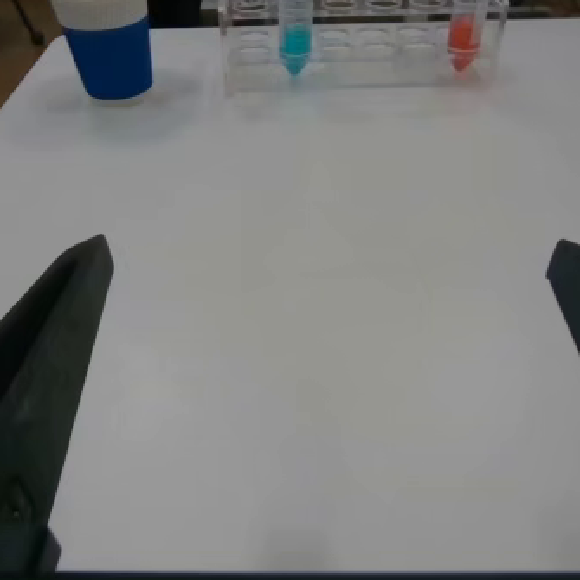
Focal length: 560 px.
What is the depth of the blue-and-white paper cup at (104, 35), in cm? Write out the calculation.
Physical size ≈ 6.3 cm
Endpoints: (66, 38), (147, 33)
Size in pixels = √((147 - 66)² + (38 - 33)²) = 81 px
Depth = focal length · physical size / size in pixels = 560 · 6.3 / 81 = 43.6 cm
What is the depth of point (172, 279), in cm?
32.7
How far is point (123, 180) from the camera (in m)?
0.40
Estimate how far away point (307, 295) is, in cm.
31.6
